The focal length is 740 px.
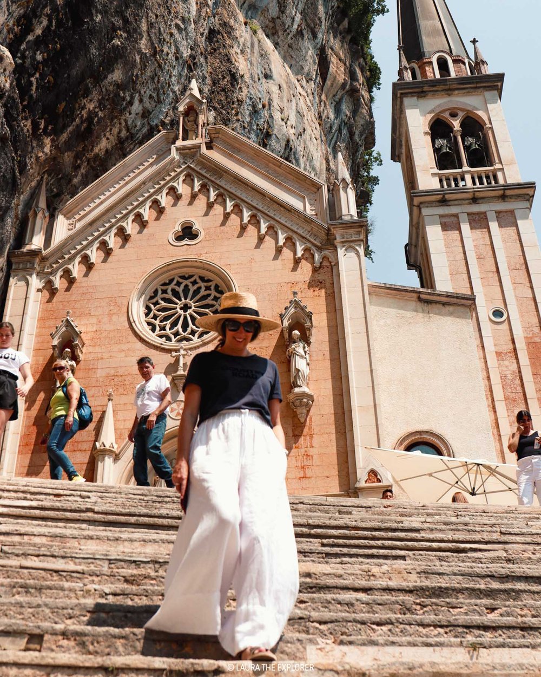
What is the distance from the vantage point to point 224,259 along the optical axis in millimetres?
16250

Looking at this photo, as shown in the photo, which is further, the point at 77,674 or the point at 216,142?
the point at 216,142

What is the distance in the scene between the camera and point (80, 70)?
16.3m

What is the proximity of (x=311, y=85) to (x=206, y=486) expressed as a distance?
26.1 m

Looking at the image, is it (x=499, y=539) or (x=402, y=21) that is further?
(x=402, y=21)

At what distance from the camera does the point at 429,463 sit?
13578 millimetres

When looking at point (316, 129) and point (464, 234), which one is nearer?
point (464, 234)

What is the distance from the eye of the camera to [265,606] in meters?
3.86

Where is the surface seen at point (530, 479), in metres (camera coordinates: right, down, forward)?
(3.60, 1.94, 10.17)

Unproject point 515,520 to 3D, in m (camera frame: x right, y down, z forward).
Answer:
(2.52, 1.87, 7.56)

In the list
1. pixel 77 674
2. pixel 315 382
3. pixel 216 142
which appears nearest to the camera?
pixel 77 674

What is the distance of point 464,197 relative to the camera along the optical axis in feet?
70.2

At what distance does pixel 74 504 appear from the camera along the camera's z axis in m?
7.03

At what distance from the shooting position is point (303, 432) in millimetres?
14078

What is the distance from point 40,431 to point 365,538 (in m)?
9.46

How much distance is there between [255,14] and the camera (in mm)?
25172

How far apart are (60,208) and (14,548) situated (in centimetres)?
1294

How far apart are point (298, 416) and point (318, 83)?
19.3 metres

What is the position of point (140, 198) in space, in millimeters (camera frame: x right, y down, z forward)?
(-3046, -3288, 17312)

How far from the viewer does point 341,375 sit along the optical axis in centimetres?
1461

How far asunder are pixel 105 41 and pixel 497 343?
11.9m

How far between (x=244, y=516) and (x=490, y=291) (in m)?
16.8

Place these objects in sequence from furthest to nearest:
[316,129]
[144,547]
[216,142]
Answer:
[316,129]
[216,142]
[144,547]
